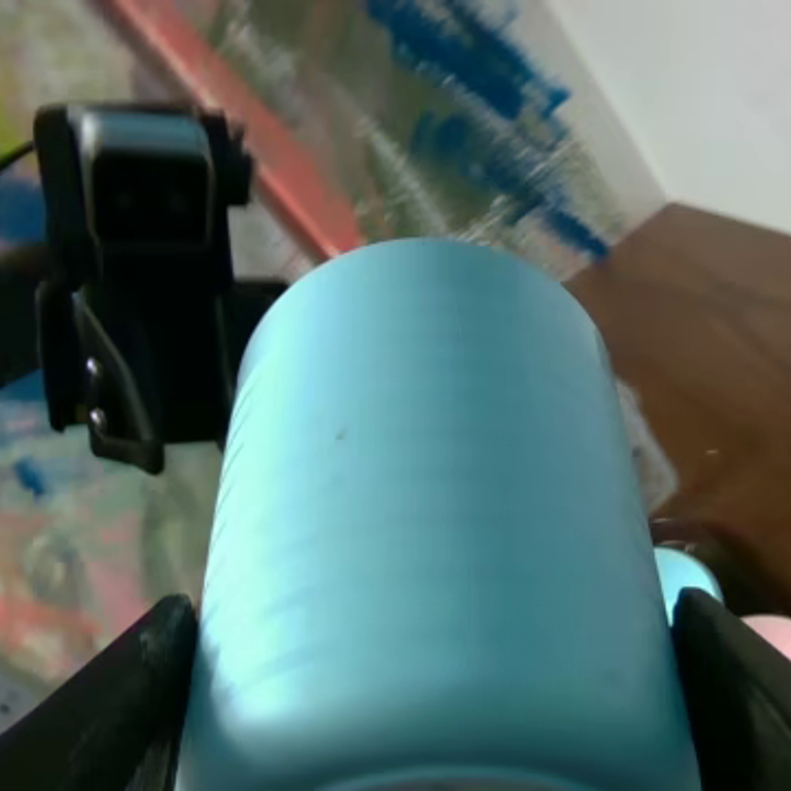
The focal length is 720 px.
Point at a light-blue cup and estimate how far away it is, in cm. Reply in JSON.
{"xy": [433, 651], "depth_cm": 6.9}
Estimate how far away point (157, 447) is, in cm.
24.5
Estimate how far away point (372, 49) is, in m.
0.918
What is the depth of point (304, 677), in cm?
7.0
